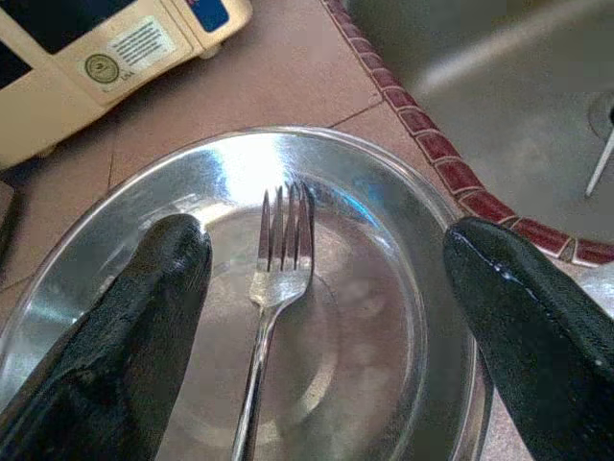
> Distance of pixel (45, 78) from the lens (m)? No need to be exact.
Approx. 0.23 metres
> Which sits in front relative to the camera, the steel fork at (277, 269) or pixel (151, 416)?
Pixel (151, 416)
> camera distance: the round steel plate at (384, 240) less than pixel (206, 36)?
Yes
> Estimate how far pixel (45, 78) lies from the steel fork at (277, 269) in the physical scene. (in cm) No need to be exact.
Approx. 20 centimetres
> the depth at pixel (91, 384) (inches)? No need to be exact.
Approx. 2 inches
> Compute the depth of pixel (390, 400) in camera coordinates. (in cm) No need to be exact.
Approx. 13 centimetres
